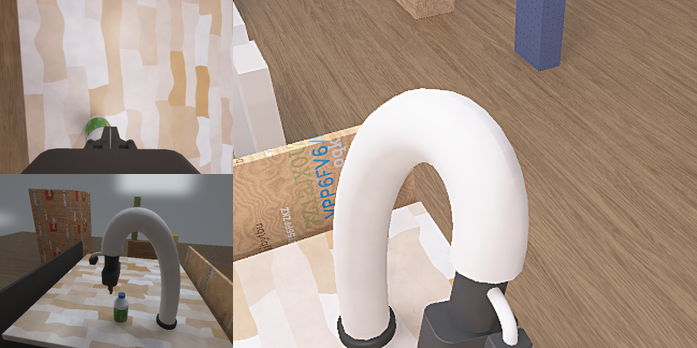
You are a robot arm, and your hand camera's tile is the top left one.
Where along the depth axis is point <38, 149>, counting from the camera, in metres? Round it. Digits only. 0.24
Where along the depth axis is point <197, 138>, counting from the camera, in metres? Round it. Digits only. 0.38
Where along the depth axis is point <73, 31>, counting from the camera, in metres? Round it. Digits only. 0.27
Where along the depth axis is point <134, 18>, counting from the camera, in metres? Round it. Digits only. 0.32
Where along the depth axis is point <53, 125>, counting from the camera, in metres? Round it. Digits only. 0.25
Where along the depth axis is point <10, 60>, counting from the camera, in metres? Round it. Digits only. 0.77
